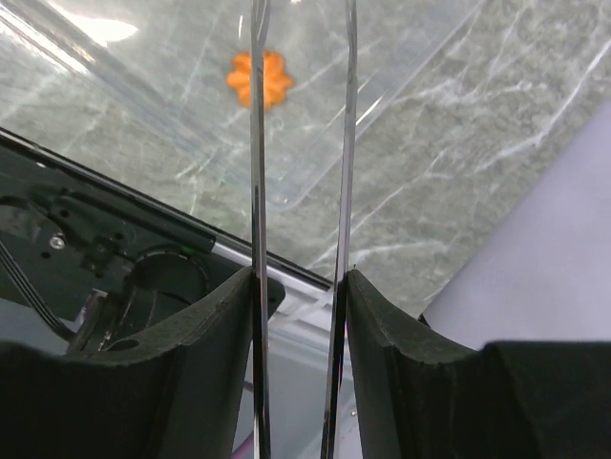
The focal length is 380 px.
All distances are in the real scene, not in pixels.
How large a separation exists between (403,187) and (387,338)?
0.27 metres

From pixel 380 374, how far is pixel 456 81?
0.29m

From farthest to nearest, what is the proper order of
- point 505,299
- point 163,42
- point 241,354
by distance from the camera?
point 505,299 > point 163,42 > point 241,354

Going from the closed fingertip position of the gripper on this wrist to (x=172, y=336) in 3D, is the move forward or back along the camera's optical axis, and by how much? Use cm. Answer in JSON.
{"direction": "back", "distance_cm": 7.0}

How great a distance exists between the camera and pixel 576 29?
11.82 inches

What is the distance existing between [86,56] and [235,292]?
0.22 meters

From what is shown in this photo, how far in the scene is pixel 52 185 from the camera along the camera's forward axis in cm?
27.3

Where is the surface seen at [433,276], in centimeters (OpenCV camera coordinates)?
(12.7, 5.1, 39.1)

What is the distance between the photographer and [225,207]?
0.31 meters

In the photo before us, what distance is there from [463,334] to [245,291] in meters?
0.34

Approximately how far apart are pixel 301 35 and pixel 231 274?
0.647ft

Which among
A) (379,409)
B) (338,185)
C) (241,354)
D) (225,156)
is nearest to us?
(379,409)

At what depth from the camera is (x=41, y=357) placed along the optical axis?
0.04 metres

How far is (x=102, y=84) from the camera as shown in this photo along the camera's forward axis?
251 mm

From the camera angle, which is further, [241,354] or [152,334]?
[241,354]

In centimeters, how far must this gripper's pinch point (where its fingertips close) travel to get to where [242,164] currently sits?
16.9

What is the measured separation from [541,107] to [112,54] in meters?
0.34

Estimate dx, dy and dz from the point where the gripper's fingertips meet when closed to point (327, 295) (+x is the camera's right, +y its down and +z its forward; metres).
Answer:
(0.020, 0.048, 0.222)

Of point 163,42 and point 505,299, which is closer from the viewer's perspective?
point 163,42

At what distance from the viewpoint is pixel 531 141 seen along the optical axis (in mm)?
340

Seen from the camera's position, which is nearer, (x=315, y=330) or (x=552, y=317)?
(x=552, y=317)

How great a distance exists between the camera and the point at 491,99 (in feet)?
1.03

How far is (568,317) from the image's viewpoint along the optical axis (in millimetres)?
316

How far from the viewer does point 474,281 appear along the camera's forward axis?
0.40 metres

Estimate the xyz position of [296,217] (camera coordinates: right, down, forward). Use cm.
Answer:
(-1.4, -0.9, 32.7)

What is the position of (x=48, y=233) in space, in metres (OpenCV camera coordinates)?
(-0.203, 0.005, 0.285)

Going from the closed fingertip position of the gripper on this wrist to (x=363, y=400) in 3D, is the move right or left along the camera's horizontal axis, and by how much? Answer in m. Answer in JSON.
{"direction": "right", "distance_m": 0.018}
